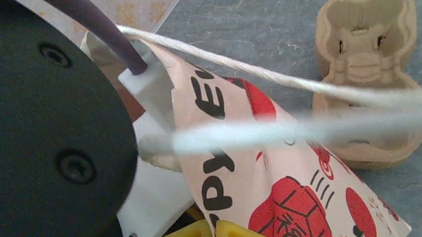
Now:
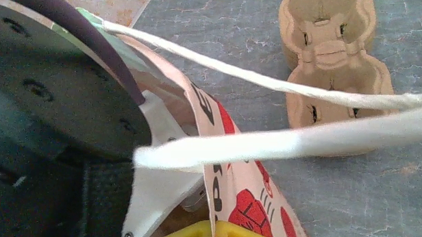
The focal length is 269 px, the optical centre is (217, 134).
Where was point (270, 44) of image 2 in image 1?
[303, 48]
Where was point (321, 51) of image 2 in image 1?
[354, 62]
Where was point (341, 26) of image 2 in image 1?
[379, 38]
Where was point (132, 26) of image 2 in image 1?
[164, 19]
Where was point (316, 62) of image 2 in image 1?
[347, 73]
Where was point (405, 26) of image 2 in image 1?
out of view
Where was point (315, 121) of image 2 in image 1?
hidden
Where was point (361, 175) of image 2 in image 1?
[384, 187]
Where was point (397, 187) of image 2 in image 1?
[421, 202]
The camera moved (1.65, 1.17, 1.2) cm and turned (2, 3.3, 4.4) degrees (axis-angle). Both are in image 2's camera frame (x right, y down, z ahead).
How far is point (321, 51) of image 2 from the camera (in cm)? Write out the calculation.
Same point in image 1: (354, 62)
Lens distortion: small
With the camera's turn undone = (354, 62) rotated by (-2, -3.3, -4.4) degrees = (329, 64)
Parallax in y = 64 - 51 = 13 px
Pixels from centre = 64 - 134 = -70 px
Depth = (focal length * move down - pixels from centre * move ahead) / parallax = (269 * 1.17 - (-70) * 1.2) / 13 = (314.73 - (-84)) / 13 = 398.73 / 13 = 30.7 cm
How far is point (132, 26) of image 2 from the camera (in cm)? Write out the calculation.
Same point in image 1: (164, 19)
Lens distortion: small
With the camera's turn undone = (164, 19) rotated by (-2, -3.3, -4.4) degrees = (140, 33)
Parallax in x = 140 - 132 = 8 px, too small to triangulate
Depth ~ 57.2 cm
